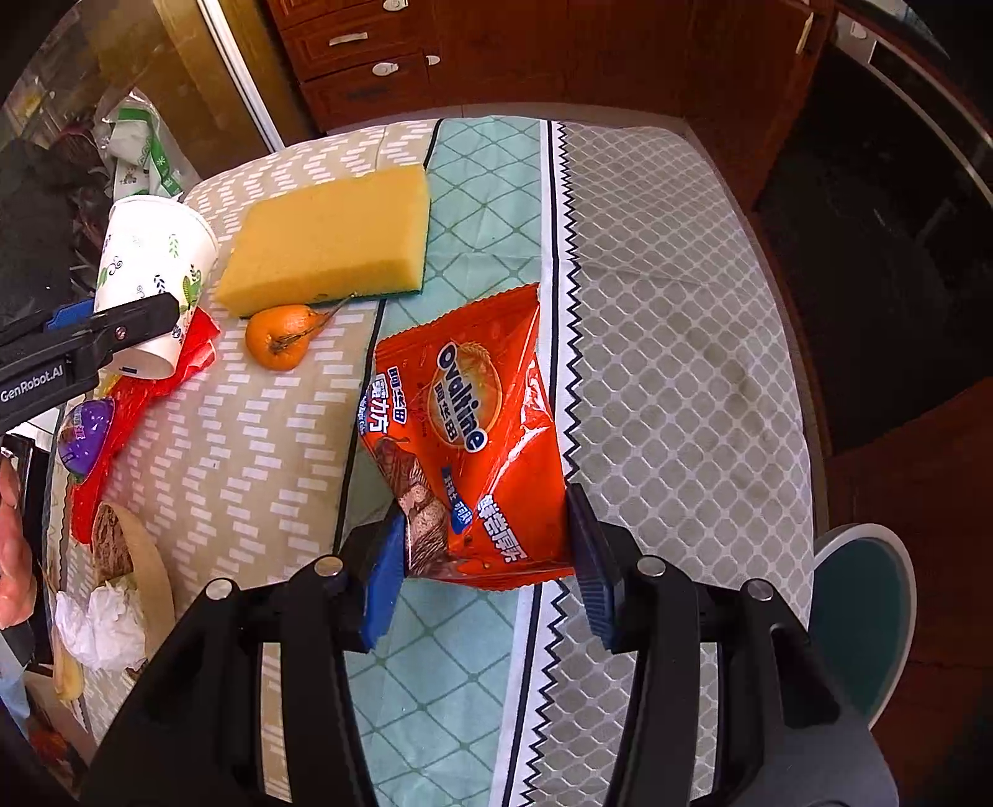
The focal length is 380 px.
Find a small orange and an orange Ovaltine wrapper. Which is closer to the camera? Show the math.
Small orange: pixel (277, 334), depth ≈ 16.1 cm
Orange Ovaltine wrapper: pixel (457, 427), depth ≈ 11.1 cm
Depths: 11.1 < 16.1
Closer: orange Ovaltine wrapper
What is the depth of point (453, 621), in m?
0.130
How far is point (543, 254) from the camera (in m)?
0.184
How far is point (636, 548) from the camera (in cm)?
8.3
